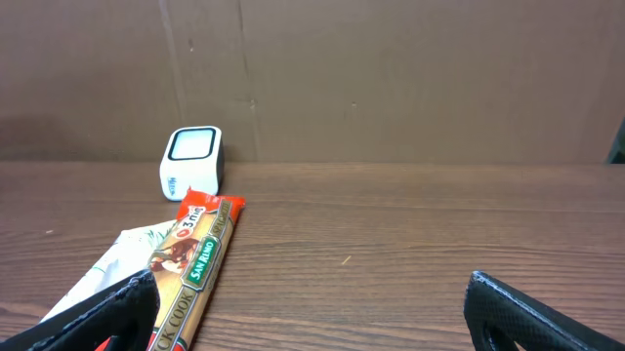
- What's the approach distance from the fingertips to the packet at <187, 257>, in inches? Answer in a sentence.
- The forward distance from the fingertips along the approach axis to the packet at <187, 257> is 7.6 in.
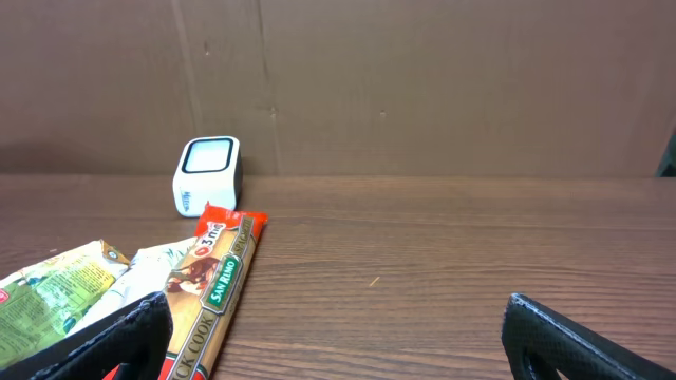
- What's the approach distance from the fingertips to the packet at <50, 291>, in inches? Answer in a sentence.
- The forward distance from the fingertips along the approach axis to the packet at <50, 291> is 5.7 in.
